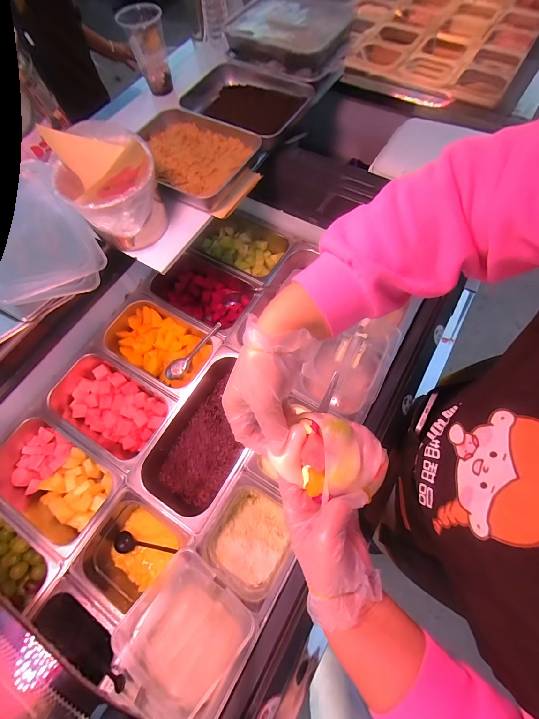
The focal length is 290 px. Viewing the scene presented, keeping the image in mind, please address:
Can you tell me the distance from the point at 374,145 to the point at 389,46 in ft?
2.152

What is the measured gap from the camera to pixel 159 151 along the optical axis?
55.6 cm

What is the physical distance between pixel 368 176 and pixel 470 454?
0.563m

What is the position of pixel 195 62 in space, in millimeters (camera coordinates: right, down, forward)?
(-205, -826, 798)

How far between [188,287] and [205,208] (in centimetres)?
26.2

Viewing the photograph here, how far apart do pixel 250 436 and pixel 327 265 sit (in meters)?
0.191

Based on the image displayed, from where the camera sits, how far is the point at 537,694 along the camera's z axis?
176 millimetres

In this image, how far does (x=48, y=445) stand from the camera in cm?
61.2

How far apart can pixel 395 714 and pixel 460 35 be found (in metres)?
1.951

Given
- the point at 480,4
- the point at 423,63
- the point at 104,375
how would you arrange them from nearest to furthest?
the point at 104,375, the point at 423,63, the point at 480,4

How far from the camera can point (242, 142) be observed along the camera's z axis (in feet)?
1.863

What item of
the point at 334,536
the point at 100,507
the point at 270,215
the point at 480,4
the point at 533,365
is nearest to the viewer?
the point at 533,365

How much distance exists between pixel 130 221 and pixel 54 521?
583mm

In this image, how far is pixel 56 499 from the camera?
0.593 meters

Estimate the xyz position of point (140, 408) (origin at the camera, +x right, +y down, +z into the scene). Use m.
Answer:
(-0.291, 0.109, 0.647)

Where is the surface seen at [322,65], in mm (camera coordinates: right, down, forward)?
(110, -612, 599)

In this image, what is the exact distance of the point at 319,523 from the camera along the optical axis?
0.275m

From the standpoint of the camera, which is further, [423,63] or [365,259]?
[423,63]

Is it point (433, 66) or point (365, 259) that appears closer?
point (365, 259)

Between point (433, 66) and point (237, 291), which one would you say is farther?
point (433, 66)

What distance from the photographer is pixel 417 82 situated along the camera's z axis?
106.0 centimetres

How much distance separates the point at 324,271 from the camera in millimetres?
264

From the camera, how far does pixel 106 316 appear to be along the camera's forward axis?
27.04 inches
